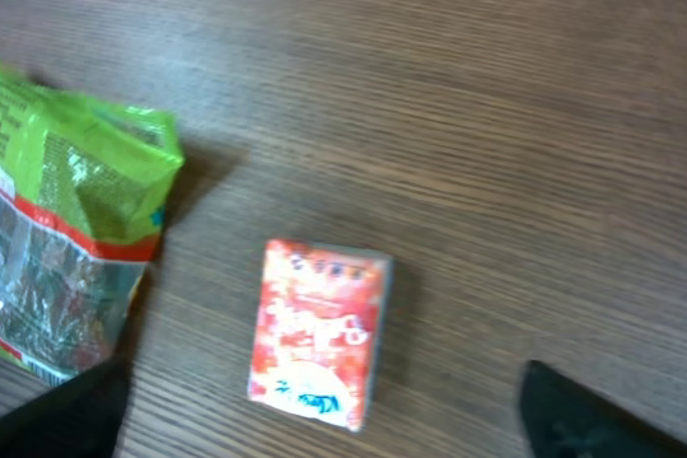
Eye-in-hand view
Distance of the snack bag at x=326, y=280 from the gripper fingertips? 2.9 inches
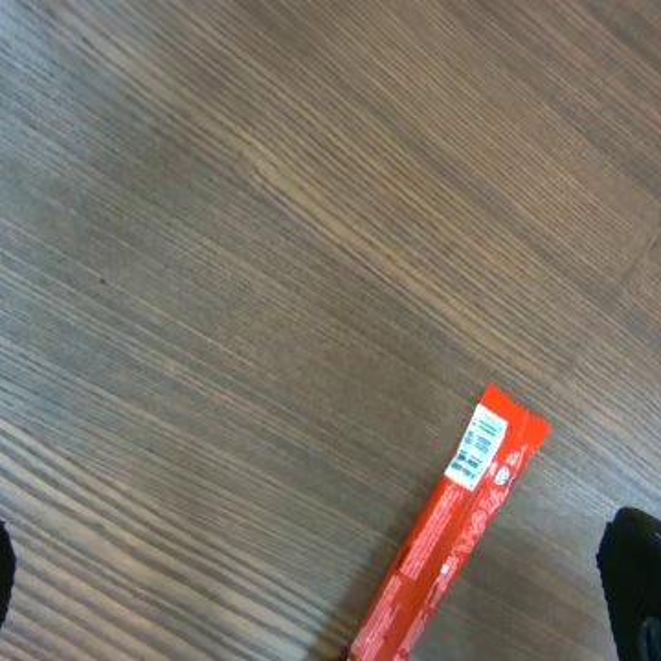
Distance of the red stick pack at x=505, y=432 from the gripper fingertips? 7.0 inches
